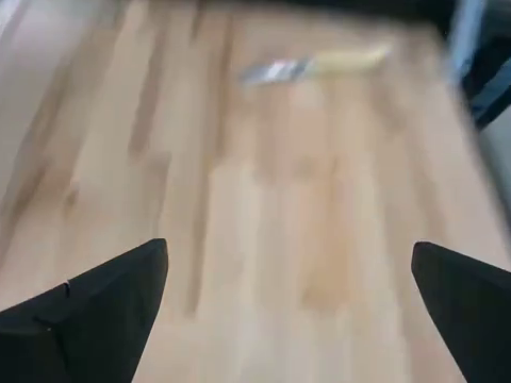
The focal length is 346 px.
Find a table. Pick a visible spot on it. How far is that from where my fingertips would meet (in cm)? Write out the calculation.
Where the fingertips would meet: at (292, 255), depth ~ 11.0 cm
Table: at (289, 265), depth ~ 32.1 cm
Ahead = object depth - fingertip depth = 32.1 - 11.0 = 21.1 cm
Right of the fingertips ~ 1.6 cm
Down from the fingertips ~ 4.7 cm
Total distance = sqrt(ahead**2 + right**2 + down**2) = sqrt(21.1**2 + 1.6**2 + 4.7**2) = 21.7 cm
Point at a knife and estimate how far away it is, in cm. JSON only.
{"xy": [316, 65], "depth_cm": 45.8}
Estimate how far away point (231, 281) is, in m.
0.306
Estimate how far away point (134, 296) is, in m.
0.085
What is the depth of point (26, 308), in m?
0.064
